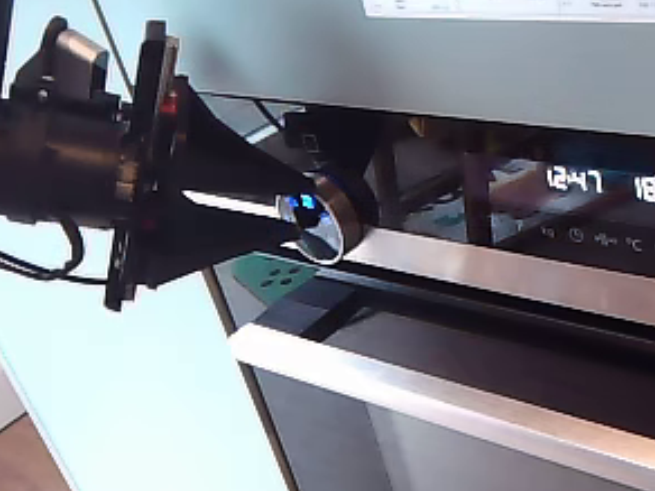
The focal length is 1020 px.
The surface at x=198, y=14 is at a depth of 60.8 cm.
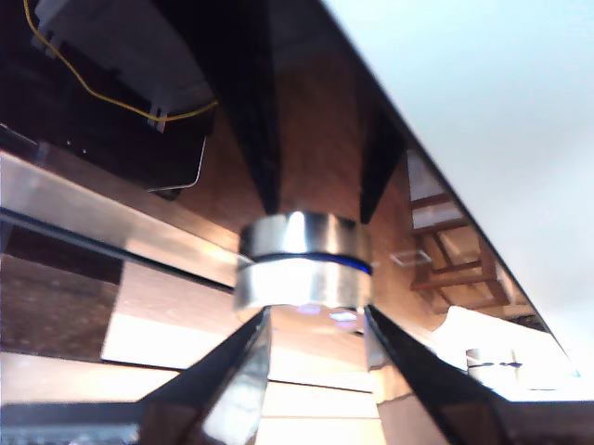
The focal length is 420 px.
The surface at x=419, y=427 is at a depth of 8.4 cm.
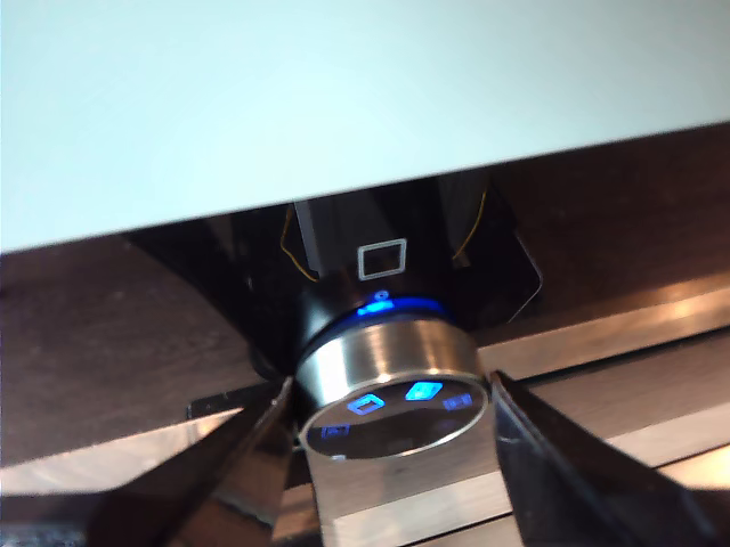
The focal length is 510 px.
The surface at x=351, y=455 is at a depth of 14.8 cm.
